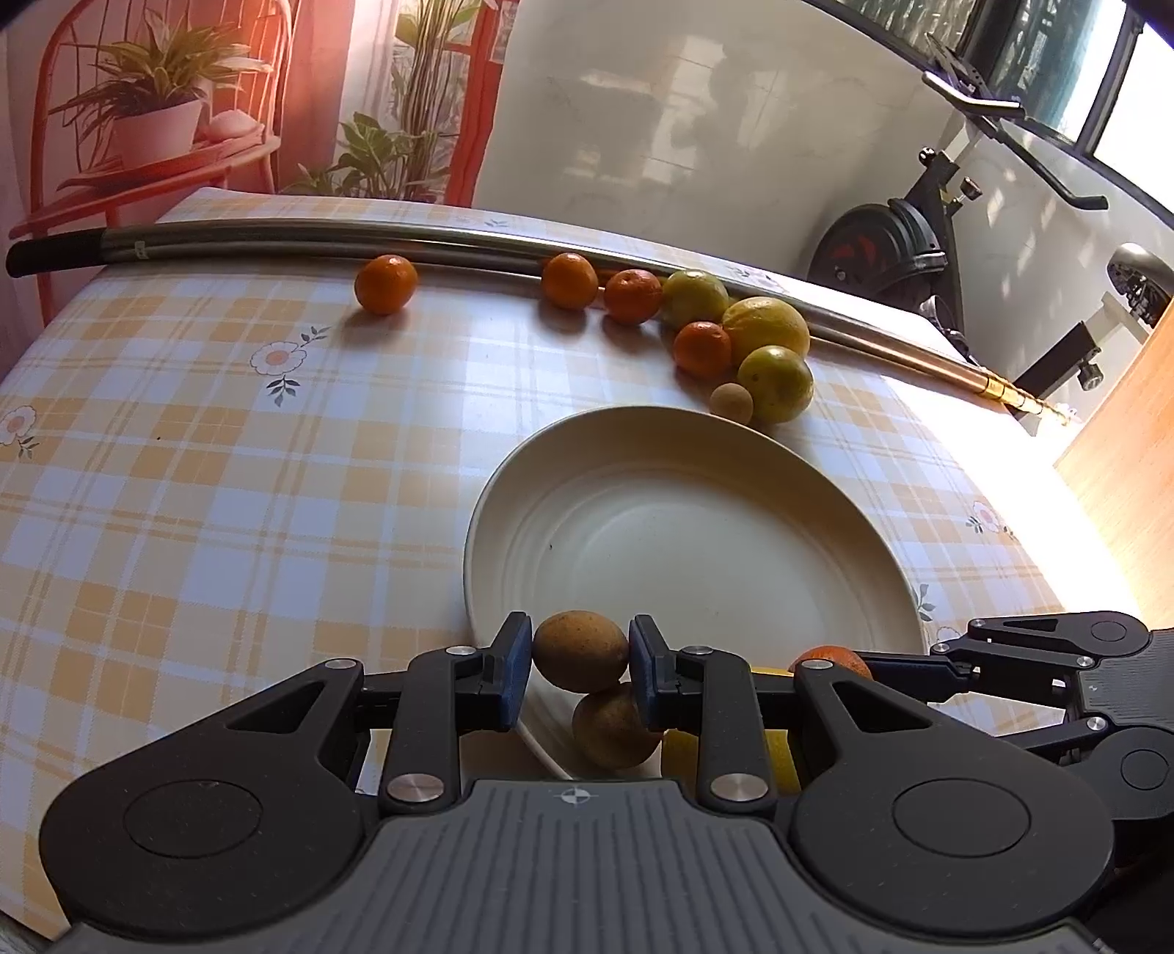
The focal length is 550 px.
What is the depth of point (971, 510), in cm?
33.4
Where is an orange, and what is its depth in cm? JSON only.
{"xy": [385, 282], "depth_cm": 28.3}
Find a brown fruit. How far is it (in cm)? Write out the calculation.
Position in the image: (580, 650)
Edge pixels: (580, 610), (580, 692)
Span in the image = 692 - 610 = 82 px
Real span ≈ 2.2 cm
Distance from the camera = focal length · real span / span in the image = 550 · 2.2 / 82 = 14.8 cm
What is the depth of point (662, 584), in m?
0.221
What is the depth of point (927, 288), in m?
1.006
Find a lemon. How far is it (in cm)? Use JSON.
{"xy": [756, 323], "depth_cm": 32.3}
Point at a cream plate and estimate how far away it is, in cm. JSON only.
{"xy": [687, 518], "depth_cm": 24.7}
